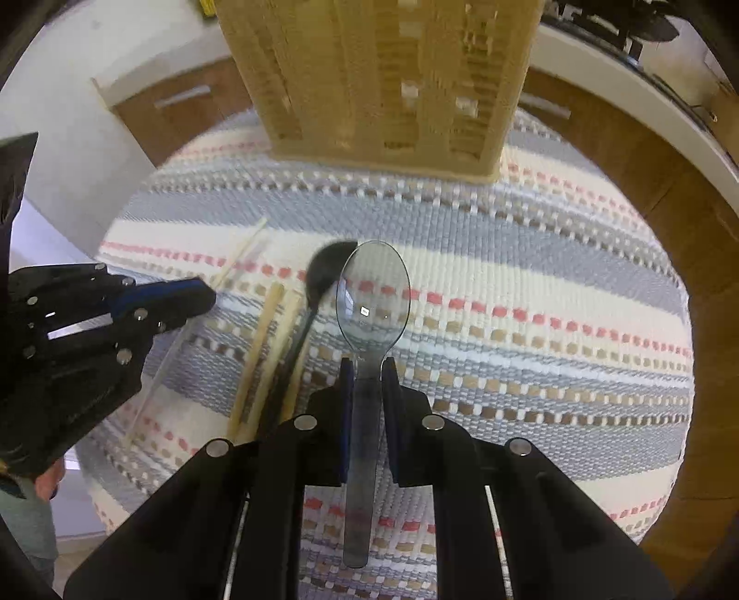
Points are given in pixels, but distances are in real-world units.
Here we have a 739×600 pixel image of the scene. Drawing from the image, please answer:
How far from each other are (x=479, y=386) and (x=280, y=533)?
0.400ft

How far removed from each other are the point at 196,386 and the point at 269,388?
0.054 meters

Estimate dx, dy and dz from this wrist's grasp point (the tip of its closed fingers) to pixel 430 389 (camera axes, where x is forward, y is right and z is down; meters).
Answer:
(0.010, 0.031, 0.010)

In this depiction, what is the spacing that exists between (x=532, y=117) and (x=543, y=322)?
0.228 m

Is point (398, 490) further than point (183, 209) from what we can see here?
No

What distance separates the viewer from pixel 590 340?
0.137 m

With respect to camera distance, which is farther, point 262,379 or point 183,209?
point 183,209

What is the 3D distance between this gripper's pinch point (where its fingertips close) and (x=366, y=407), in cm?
2.1

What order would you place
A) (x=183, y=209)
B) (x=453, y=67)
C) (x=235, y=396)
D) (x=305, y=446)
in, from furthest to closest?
(x=183, y=209), (x=235, y=396), (x=453, y=67), (x=305, y=446)

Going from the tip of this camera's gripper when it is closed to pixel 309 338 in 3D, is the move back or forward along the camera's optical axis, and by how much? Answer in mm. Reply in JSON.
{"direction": "forward", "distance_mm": 25}

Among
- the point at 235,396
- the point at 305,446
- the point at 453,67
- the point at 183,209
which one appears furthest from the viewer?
the point at 183,209

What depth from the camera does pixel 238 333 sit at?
0.159m

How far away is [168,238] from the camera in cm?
19.5

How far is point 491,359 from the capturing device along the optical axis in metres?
0.141

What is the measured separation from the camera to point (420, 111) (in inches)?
5.56

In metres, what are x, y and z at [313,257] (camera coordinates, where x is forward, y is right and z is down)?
(0.167, -0.033, -0.026)

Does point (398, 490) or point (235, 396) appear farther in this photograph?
point (235, 396)

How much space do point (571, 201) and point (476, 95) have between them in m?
0.120

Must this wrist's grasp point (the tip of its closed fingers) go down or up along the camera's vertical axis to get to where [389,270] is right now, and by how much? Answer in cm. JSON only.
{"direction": "up", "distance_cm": 5.2}

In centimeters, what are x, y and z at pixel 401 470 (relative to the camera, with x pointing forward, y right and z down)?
(6.7, 0.9, 4.7)

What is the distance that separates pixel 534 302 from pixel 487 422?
2.99 inches

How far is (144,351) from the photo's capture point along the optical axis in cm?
8.5

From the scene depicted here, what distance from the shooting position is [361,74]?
124mm

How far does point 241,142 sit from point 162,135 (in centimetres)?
36.1

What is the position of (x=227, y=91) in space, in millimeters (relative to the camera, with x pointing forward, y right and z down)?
(294, -209, -308)

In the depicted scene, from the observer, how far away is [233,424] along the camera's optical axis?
0.453 feet

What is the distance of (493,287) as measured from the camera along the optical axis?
15.6cm
